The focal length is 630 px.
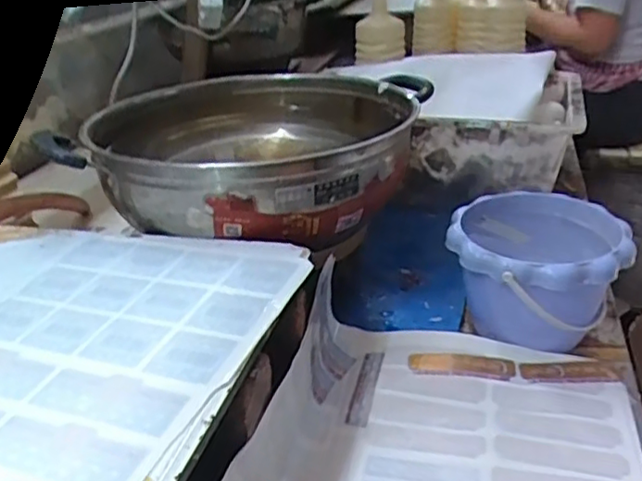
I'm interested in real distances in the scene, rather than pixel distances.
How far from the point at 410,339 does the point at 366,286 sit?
11.4 cm

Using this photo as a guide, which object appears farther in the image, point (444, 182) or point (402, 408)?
point (444, 182)

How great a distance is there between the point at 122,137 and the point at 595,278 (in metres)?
0.52

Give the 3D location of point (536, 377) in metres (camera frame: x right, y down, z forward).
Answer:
(0.187, 0.119, 0.543)

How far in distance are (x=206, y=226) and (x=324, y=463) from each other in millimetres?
210

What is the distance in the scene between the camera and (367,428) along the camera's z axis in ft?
1.66

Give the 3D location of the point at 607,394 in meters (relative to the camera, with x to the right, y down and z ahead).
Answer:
(0.241, 0.130, 0.529)

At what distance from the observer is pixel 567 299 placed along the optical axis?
1.664 feet

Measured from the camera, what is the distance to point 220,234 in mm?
520

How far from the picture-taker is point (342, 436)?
1.645ft

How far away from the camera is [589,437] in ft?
1.59

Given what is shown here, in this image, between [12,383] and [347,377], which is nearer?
[12,383]

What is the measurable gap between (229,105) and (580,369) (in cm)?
51.1

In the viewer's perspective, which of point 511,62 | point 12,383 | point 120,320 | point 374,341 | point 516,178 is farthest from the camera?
point 511,62

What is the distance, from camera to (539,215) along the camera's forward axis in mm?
620

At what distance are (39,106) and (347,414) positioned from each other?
2.701ft

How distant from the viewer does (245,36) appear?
1.20m

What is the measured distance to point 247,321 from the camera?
1.373ft

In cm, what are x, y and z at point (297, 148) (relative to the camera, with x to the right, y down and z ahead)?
(-2.6, -10.3, 70.5)

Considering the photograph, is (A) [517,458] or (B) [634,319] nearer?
(A) [517,458]

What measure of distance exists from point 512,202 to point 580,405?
20.3 centimetres

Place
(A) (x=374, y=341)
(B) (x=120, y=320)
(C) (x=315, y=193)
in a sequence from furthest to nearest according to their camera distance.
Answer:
1. (A) (x=374, y=341)
2. (C) (x=315, y=193)
3. (B) (x=120, y=320)

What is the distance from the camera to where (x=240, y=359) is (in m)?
0.39
